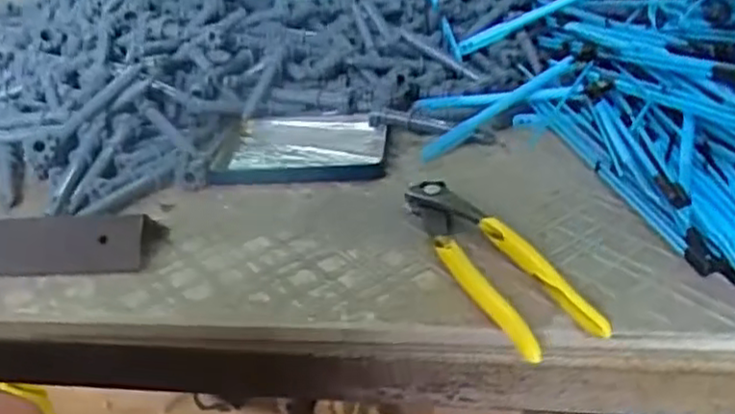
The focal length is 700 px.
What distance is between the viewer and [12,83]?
0.620m

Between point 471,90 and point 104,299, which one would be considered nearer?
point 104,299

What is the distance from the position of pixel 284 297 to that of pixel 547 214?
0.567 ft

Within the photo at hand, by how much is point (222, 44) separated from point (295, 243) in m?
0.248

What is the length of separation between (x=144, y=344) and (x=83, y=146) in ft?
0.626

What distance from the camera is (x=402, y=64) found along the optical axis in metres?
0.596

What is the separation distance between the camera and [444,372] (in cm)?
37.0

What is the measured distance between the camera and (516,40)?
1.995 ft

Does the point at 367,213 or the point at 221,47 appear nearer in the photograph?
the point at 367,213

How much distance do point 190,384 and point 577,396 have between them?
214 millimetres

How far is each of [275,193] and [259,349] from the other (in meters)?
0.138

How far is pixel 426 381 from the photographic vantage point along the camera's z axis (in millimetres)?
375

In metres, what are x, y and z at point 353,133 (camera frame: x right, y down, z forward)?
(-0.011, -0.058, 0.551)

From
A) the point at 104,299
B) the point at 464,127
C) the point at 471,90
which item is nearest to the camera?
the point at 104,299

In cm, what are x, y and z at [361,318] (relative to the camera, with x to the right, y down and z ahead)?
(-0.3, 5.8, 36.5)

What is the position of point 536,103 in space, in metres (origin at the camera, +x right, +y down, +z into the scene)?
(0.128, -0.078, 0.531)

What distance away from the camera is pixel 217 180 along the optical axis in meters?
0.510

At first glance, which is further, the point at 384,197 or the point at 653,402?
the point at 384,197

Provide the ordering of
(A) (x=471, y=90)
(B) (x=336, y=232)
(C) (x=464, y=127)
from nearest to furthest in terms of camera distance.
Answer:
(B) (x=336, y=232)
(C) (x=464, y=127)
(A) (x=471, y=90)

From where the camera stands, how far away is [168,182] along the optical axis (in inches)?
19.85

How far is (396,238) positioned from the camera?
16.94 inches

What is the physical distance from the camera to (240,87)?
1.919 feet

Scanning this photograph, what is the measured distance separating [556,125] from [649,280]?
0.171 m
